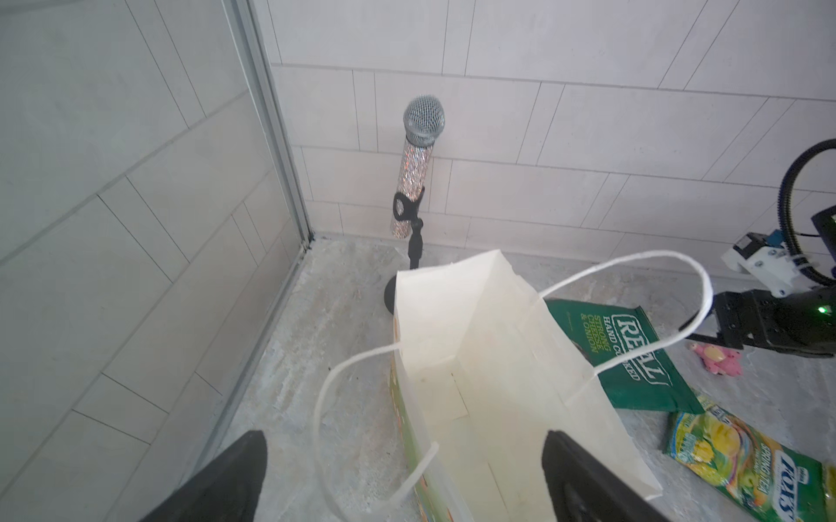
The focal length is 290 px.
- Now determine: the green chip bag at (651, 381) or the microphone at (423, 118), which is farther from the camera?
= green chip bag
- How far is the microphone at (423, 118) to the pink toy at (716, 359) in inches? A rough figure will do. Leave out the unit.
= 24
